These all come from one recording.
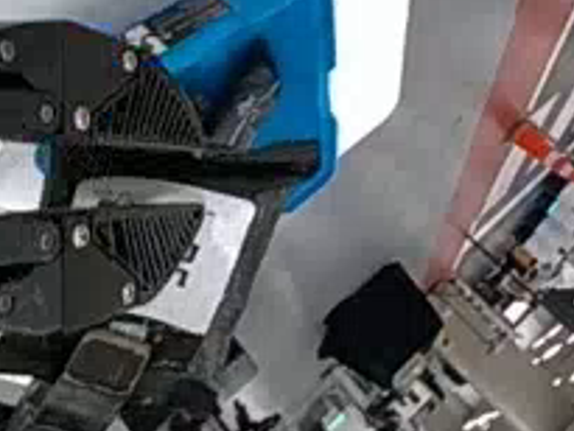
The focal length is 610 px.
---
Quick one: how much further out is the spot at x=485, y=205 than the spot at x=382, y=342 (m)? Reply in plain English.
1.3 m farther.

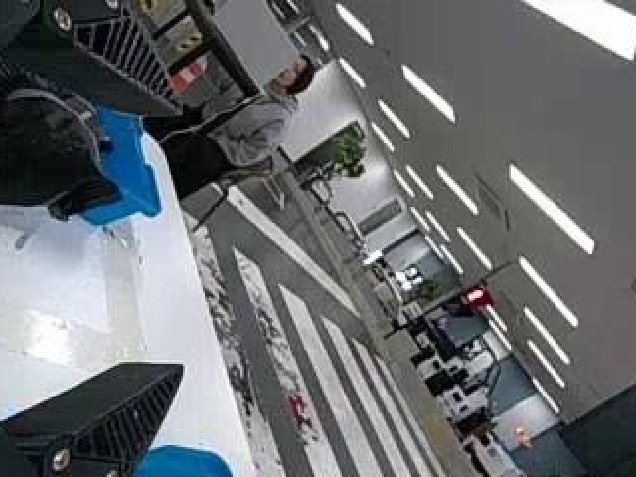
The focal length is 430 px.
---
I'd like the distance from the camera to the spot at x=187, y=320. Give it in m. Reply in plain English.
Approximately 0.6 m.

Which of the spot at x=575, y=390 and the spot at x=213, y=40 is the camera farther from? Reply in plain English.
The spot at x=575, y=390 sits farther back.

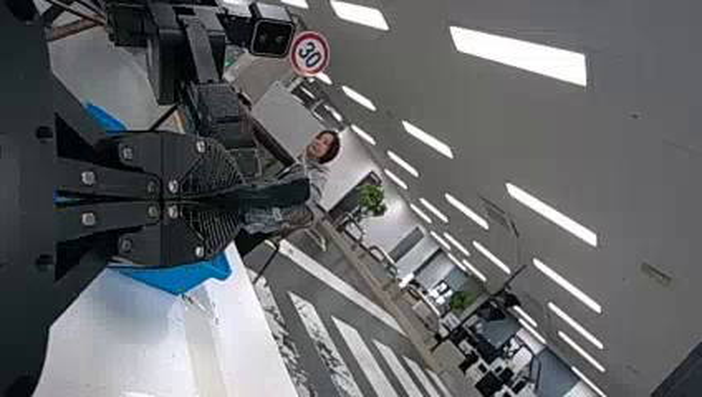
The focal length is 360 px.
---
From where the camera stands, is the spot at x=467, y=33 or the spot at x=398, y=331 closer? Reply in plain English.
Pretty sure it's the spot at x=467, y=33.

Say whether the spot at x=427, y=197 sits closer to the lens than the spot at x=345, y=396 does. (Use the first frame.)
yep

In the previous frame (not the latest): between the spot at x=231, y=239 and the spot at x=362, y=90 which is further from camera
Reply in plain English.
Probably the spot at x=362, y=90.

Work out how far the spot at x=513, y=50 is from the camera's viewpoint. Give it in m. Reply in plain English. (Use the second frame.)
Estimated at 3.3 m.

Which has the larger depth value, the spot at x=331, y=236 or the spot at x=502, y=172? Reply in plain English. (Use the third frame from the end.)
The spot at x=502, y=172 sits farther back.

